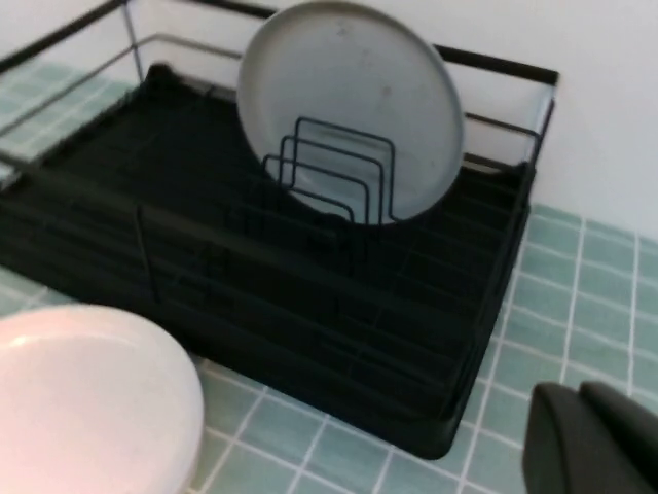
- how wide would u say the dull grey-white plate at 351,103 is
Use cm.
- 20.5 centimetres.
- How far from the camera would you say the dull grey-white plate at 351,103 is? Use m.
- 0.518 metres.
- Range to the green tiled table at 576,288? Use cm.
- 48.8 centimetres.
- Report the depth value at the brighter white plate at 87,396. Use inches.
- 15.1 inches.
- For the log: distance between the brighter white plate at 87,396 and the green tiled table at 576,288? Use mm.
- 362 millimetres.
